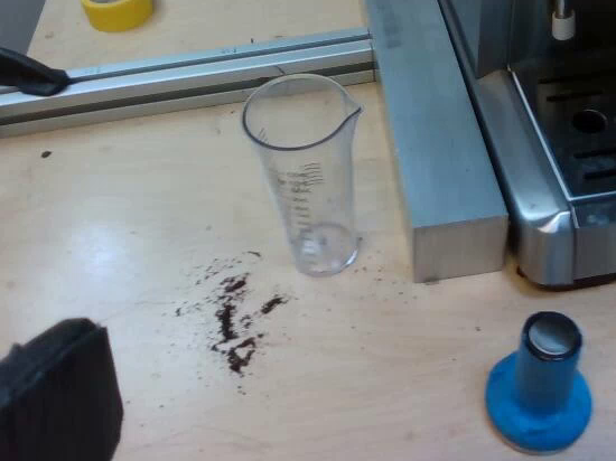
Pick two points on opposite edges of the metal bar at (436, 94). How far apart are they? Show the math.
Real size ≈ 5.0 cm
Edges: (386, 104), (466, 89)
Apparent size = √((466 − 386)² + (104 − 89)²) = 81 px
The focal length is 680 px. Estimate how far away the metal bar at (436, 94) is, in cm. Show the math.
Distance = focal length × real size / apparent size = 680 × 5.0 / 81 = 42.0 cm
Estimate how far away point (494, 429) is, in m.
0.336
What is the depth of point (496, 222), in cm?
35.8
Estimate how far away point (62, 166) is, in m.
0.481
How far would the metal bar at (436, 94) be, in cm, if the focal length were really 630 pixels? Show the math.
Distance = focal length × real size / apparent size = 630 × 5.0 / 81 = 38.9 cm
